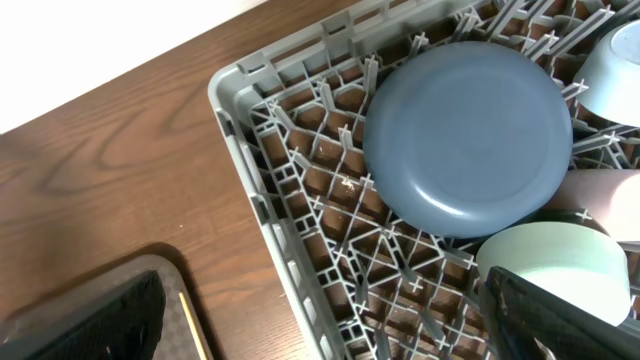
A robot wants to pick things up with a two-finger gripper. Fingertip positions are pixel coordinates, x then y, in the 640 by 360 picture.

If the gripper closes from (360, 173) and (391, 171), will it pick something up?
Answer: No

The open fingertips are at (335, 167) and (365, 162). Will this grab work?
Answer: No

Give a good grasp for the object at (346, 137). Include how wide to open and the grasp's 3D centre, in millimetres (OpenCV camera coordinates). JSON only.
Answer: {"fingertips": [[337, 150], [357, 131]], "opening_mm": 31, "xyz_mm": [34, -42, 363]}

